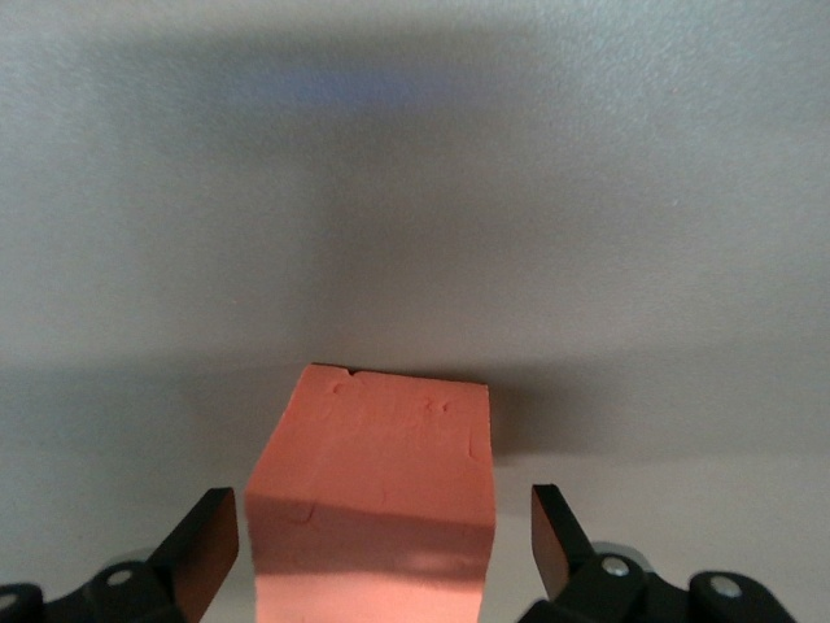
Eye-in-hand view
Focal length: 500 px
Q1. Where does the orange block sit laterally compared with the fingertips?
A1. 1 mm to the left

